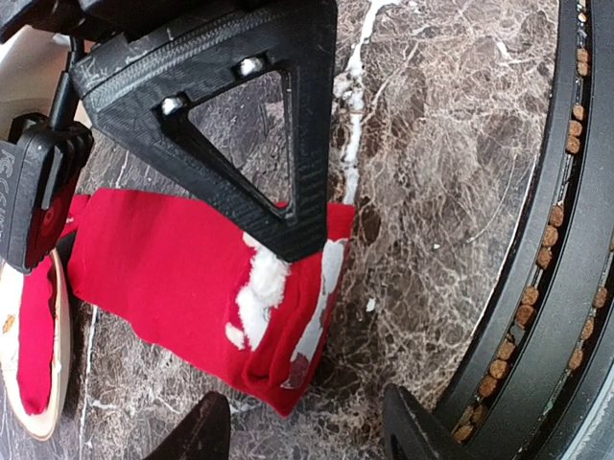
If this photo were rotated a quarter turn anticlockwise, which part would the round beige plate @ (43, 428) end up in, top or bottom?
bottom
Taking leftward in the camera view as positive, is the sideways position of the red sock @ (158, 261) minus that of the gripper positive or negative?
positive
